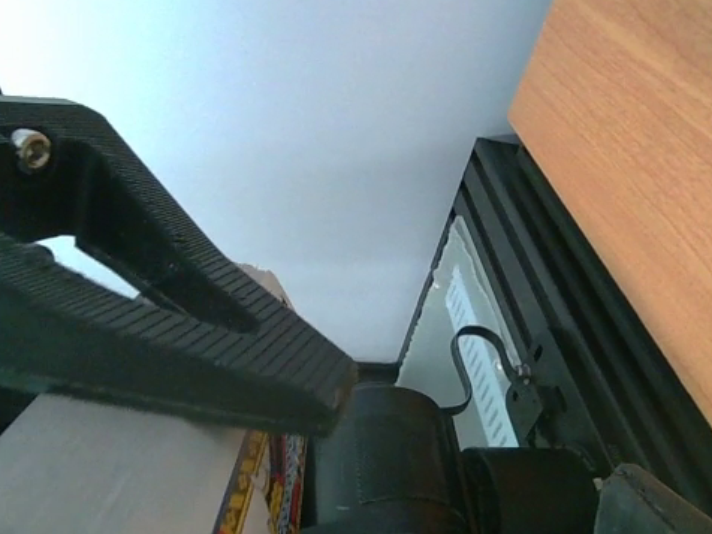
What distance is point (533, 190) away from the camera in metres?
0.41

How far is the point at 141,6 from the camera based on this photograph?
1.326 feet

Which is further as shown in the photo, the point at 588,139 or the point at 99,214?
the point at 588,139

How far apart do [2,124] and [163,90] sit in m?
0.37

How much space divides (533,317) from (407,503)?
18.1cm

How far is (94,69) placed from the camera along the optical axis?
0.43m

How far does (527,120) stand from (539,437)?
0.20 meters

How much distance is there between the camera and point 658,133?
0.831 ft

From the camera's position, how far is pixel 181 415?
0.07 m

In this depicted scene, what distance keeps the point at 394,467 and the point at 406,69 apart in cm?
32.0

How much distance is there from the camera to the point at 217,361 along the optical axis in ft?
0.23

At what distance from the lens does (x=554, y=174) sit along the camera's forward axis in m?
0.34

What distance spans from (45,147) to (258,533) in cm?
6.9

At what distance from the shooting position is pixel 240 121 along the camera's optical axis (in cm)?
46.1

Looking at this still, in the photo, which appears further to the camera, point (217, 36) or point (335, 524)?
point (217, 36)

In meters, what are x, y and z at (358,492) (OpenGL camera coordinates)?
(0.001, -0.081, -0.209)

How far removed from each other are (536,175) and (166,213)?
34.9 centimetres

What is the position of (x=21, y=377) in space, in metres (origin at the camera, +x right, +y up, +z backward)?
(-0.038, -0.013, -0.068)

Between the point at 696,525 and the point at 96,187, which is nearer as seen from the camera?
the point at 696,525

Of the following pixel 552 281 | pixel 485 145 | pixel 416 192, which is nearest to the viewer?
pixel 552 281

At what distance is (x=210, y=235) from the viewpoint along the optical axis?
1.732ft

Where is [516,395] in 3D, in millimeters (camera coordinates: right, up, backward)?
(96, -77, -342)

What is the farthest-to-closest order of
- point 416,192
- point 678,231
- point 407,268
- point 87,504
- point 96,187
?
1. point 407,268
2. point 416,192
3. point 678,231
4. point 96,187
5. point 87,504
